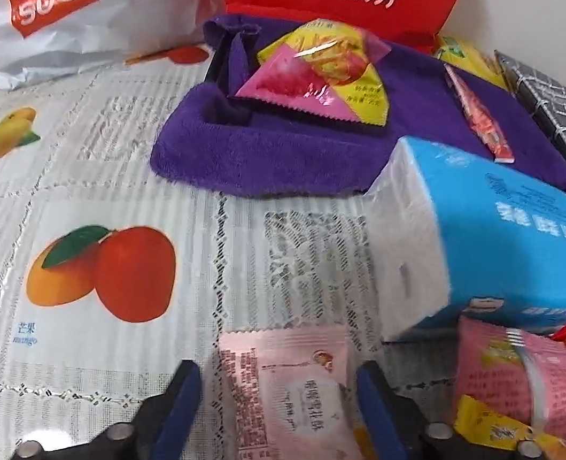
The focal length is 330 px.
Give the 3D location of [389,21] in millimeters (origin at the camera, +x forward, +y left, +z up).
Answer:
(278, -107, 220)

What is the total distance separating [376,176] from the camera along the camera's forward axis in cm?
17.6

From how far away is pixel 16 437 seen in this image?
0.087 m

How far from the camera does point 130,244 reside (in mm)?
154

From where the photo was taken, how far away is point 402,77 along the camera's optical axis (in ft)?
1.005

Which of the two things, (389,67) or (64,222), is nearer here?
(64,222)

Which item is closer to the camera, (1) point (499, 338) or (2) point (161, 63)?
(1) point (499, 338)

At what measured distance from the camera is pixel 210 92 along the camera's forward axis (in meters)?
0.178

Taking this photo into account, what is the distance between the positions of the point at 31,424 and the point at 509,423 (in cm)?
19.2

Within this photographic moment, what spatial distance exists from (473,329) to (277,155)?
11.9cm

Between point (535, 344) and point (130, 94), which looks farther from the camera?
point (130, 94)

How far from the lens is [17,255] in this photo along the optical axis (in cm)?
13.8

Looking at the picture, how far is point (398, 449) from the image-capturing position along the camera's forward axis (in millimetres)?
64

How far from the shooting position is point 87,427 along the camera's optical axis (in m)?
0.100

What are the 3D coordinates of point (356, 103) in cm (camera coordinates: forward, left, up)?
(20.4, -4.8, 8.5)

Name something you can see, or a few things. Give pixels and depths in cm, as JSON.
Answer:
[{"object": "folded purple towel", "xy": [280, 153], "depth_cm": 16.1}, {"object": "bench", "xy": [18, 212], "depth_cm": 15.4}, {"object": "flat pale-pink foil snack packet", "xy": [293, 412], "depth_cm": 10.4}]

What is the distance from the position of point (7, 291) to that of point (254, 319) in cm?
13.4

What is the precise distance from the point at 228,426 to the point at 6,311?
127mm
